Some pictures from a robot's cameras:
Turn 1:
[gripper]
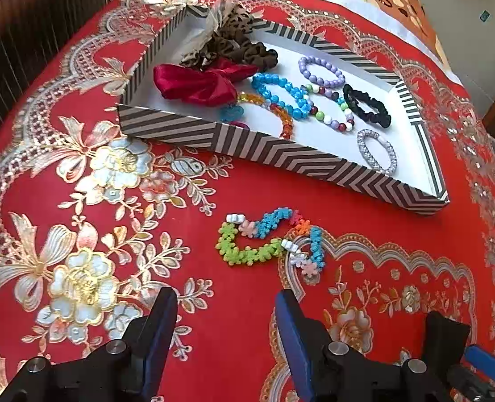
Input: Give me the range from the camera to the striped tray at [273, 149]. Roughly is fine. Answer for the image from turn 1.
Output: 211mm
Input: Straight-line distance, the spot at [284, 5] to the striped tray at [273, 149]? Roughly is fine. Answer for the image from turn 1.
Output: 349mm
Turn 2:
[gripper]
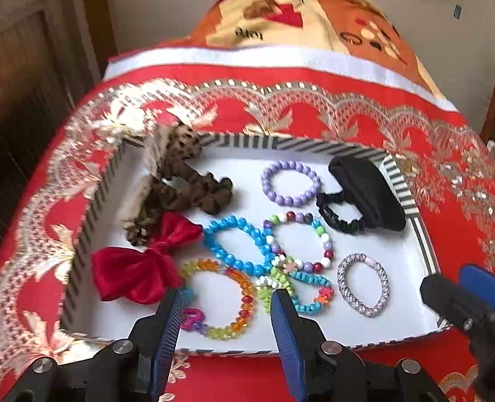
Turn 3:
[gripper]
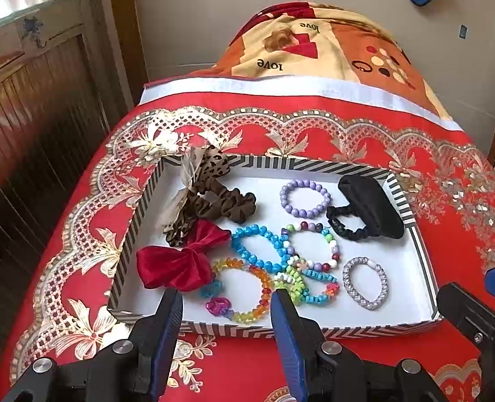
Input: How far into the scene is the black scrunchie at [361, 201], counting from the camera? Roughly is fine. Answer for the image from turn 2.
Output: 270mm
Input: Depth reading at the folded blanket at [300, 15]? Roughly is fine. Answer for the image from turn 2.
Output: 461mm
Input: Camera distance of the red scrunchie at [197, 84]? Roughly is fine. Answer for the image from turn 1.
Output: 224mm
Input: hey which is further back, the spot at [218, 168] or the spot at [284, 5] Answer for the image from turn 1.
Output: the spot at [284, 5]
